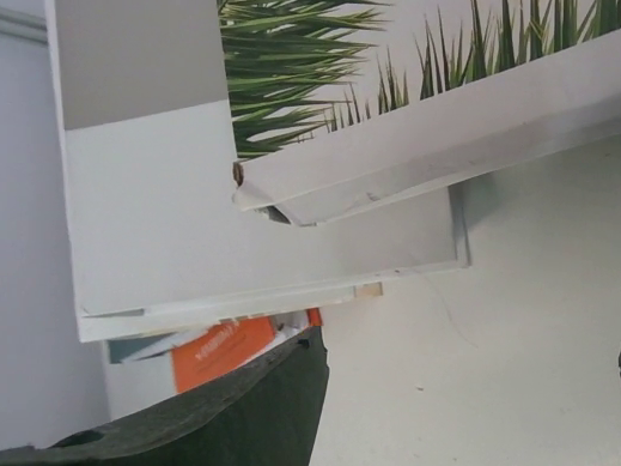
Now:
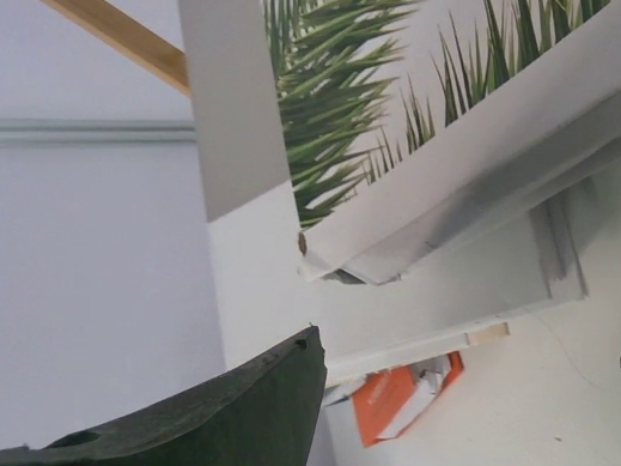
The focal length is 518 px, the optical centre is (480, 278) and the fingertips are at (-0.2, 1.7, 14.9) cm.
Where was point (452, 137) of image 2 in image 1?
[425, 110]
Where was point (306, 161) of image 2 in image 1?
[253, 95]
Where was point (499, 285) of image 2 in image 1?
[410, 243]
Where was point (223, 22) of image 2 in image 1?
out of view
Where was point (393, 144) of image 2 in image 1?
[361, 102]
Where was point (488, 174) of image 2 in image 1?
[449, 147]
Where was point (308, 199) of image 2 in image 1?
[250, 132]
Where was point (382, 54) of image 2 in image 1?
[361, 20]
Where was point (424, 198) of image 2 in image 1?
[384, 155]
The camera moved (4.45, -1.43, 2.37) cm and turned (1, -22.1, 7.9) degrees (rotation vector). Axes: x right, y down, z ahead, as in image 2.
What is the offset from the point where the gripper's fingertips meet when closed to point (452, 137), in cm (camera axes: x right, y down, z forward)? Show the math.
In image 1: (425, 110)
Lens distortion: small
With the camera's turn undone = (425, 110) rotated by (-1, 22.1, -7.9) degrees = (605, 111)
Disparity in x = 605 - 452 = 153 px
Pixels from centre = 605 - 480 = 125 px
Depth = (focal length · move right - pixels from centre · move ahead) / disparity = (518 · 4.45 - 125 · 2.37) / 153 = (2305.1 - 296.25) / 153 = 2008.85 / 153 = 13.1 cm
Right of the camera = (x - centre x) · depth / focal length = (452 - 480) · 13.1 / 518 = -0.7 cm
Down from the camera = (y - centre y) · depth / focal length = (137 - 278) · 13.1 / 518 = -3.6 cm
From the fingertips = (right, down, depth) - fingertips = (-0.7, -3.6, 13.1) - (-0.2, 1.7, 14.9) = (-0.5, -5.3, -1.8) cm
Would closing now pinch that exact spot? no
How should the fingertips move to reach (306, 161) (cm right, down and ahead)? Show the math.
In image 1: (253, 95)
Lens distortion: small
With the camera's turn undone = (253, 95) rotated by (-1, 22.1, -7.9) degrees = (446, 138)
Disparity in x = 446 - 306 = 140 px
Pixels from centre = 446 - 480 = -34 px
Depth = (focal length · move right - pixels from centre · move ahead) / disparity = (518 · 4.45 - (-34) · 2.37) / 140 = (2305.1 - (-80.58)) / 140 = 2385.68 / 140 = 17.0 cm
Right of the camera = (x - centre x) · depth / focal length = (306 - 480) · 17.0 / 518 = -5.7 cm
Down from the camera = (y - centre y) · depth / focal length = (161 - 278) · 17.0 / 518 = -3.8 cm
From the fingertips = (right, down, depth) - fingertips = (-5.7, -3.8, 17.0) - (-0.2, 1.7, 14.9) = (-5.5, -5.5, 2.1) cm
Would closing now pinch that exact spot? no
